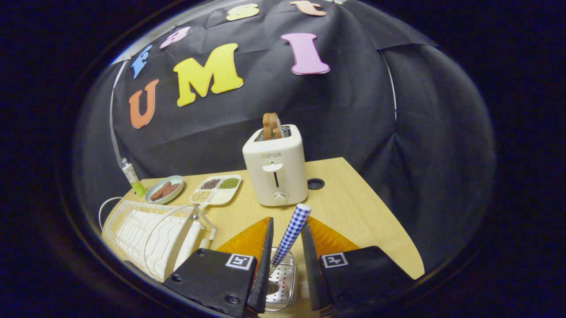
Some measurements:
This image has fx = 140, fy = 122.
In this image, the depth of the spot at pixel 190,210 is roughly 0.21 metres.
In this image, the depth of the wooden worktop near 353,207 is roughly 0.27 metres.
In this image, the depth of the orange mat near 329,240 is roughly 0.09 metres.
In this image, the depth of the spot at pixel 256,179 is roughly 0.27 metres.
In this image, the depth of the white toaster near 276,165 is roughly 0.25 metres.
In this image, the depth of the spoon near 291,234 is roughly 0.11 metres.
